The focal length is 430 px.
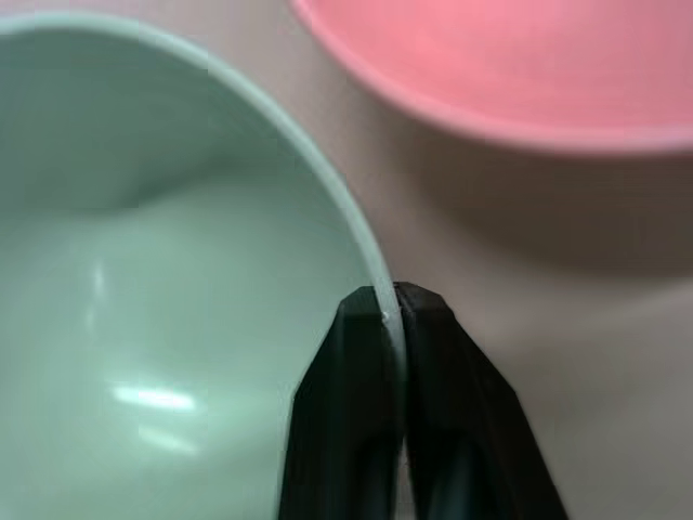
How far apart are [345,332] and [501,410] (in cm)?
2.6

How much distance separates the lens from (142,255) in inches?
5.10

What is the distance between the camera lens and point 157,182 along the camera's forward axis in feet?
0.392

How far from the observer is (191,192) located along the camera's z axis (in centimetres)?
11.9

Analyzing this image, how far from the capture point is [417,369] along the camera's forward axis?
2.68 inches

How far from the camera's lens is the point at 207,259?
0.124 meters

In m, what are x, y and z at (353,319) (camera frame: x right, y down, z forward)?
(0.001, 0.010, 0.072)

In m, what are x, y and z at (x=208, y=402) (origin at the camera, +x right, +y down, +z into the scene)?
(-0.042, 0.043, 0.130)

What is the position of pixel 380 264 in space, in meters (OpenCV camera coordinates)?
(0.007, 0.001, 0.084)

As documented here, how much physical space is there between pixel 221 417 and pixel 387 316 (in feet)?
0.255

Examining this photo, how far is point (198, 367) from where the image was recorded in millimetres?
131

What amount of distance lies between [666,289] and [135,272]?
6.13 inches

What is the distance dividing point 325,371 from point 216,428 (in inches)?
3.05

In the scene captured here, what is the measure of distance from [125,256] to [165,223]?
18 millimetres

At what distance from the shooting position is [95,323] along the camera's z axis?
0.437 ft

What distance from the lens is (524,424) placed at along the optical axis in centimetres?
6.4

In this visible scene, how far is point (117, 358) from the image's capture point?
13.4 cm

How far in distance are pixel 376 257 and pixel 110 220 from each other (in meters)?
0.091
